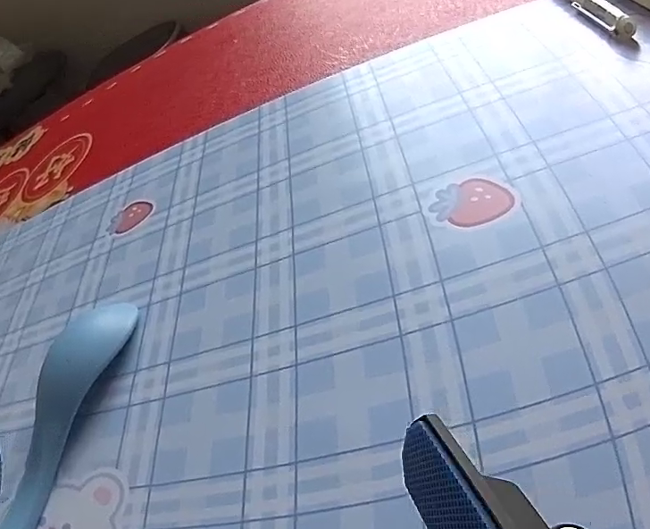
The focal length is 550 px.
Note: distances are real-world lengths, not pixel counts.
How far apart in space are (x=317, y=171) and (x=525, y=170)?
0.09 meters

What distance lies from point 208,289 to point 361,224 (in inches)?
2.56

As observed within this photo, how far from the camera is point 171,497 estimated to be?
0.506ft

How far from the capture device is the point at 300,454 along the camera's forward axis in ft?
0.49

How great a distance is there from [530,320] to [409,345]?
0.04 meters

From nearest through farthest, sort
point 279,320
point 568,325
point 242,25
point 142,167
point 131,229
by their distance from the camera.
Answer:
point 568,325
point 279,320
point 131,229
point 142,167
point 242,25

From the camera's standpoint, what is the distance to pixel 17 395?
0.714 feet

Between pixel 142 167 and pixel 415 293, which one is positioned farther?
pixel 142 167

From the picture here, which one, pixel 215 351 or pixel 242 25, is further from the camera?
pixel 242 25

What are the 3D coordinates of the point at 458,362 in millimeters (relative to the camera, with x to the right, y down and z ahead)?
(38, 27, 151)

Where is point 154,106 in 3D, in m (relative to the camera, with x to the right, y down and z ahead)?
(-0.120, -0.117, 0.378)

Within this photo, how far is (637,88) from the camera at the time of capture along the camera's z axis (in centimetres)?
19.1

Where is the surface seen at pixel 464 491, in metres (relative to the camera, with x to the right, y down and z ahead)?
(0.026, 0.038, 0.089)

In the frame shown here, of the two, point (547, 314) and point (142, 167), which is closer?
point (547, 314)

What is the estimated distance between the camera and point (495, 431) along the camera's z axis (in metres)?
0.13

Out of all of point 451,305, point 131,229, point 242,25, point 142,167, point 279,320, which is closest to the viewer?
point 451,305

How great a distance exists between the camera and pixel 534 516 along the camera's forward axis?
82 mm

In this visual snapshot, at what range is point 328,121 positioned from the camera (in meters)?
0.26

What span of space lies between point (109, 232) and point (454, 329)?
0.20 metres

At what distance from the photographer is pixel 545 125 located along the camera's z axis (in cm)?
20.0

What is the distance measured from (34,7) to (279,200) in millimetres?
1141

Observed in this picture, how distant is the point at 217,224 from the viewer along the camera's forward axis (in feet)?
0.79

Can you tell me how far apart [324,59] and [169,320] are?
18.6 cm
